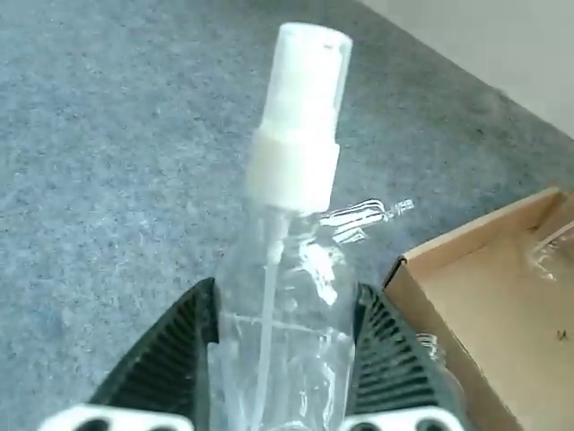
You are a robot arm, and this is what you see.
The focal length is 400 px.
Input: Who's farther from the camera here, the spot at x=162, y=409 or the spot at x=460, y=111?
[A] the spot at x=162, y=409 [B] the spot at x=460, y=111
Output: [B] the spot at x=460, y=111
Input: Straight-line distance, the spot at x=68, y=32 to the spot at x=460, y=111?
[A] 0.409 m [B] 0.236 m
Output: [A] 0.409 m
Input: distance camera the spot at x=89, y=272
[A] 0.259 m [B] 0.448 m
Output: [A] 0.259 m
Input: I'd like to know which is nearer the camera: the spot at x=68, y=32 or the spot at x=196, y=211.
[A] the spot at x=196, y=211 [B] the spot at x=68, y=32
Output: [A] the spot at x=196, y=211
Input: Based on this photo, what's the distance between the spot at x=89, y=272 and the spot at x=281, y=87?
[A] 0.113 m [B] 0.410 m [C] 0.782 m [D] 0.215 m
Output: [D] 0.215 m
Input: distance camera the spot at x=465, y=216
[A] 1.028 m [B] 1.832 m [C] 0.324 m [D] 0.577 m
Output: [C] 0.324 m
